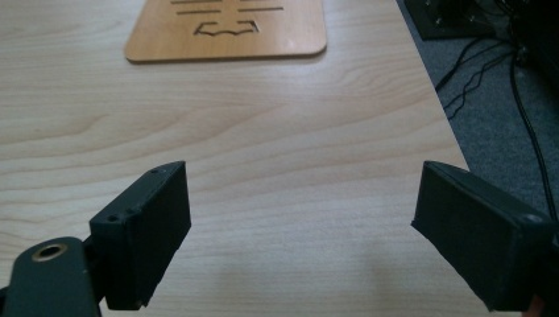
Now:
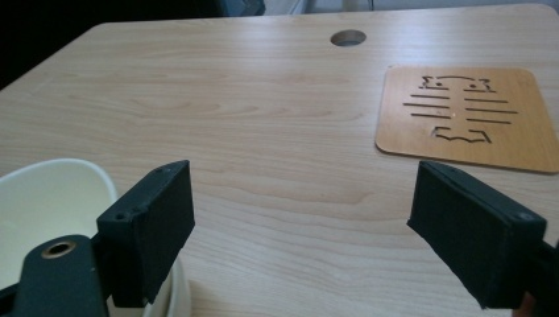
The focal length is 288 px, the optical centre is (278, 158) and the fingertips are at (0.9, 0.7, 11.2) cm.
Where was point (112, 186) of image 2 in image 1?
out of view
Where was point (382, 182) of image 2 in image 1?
[123, 100]
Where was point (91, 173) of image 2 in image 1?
out of view
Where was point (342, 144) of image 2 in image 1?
[83, 62]
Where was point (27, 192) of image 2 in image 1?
out of view
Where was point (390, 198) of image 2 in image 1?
[128, 117]
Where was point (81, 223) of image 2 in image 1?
out of view
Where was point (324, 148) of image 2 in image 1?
[59, 70]
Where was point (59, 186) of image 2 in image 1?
out of view
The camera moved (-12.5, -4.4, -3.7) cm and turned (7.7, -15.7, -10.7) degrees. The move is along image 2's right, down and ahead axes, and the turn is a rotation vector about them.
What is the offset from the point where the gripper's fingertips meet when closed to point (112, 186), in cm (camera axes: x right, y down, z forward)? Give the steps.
Same point in image 1: out of view, so can't triangulate
Depth ≈ 12.6 cm
Right of the camera = (x - centre x) × depth / focal length = (112 - 278) × 12.6 / 288 = -7.3 cm
Down from the camera = (y - centre y) × depth / focal length = (186 - 158) × 12.6 / 288 = 1.2 cm
From the fingertips = (right, down, depth) - fingertips = (-7.3, 1.2, 12.6) - (0.9, 0.7, 11.2) = (-8.2, 0.5, 1.4) cm
Between the fingers? no
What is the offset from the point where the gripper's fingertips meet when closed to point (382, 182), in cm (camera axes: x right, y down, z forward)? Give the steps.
Same point in image 1: (123, 100)
Lens distortion: small
Corrected for the turn = (123, 100) rotated by (-7.7, 15.7, 10.7) degrees = (224, 125)
Disparity in x = 224 - 382 = -158 px
Pixels from centre = 224 - 278 = -54 px
Depth = (focal length × move right - pixels from centre × move ahead) / disparity = (288 × (-12.5) - (-54) × (-3.7)) / (-158) = (-3600 - 199.8) / (-158) = -3799.8 / (-158) = 24.0 cm
Right of the camera = (x - centre x) × depth / focal length = (382 - 278) × 24.0 / 288 = 8.7 cm
Down from the camera = (y - centre y) × depth / focal length = (182 - 158) × 24.0 / 288 = 2.0 cm
From the fingertips = (right, down, depth) - fingertips = (8.7, 2.0, 24.0) - (0.9, 0.7, 11.2) = (7.8, 1.3, 12.8) cm
Between the fingers? no
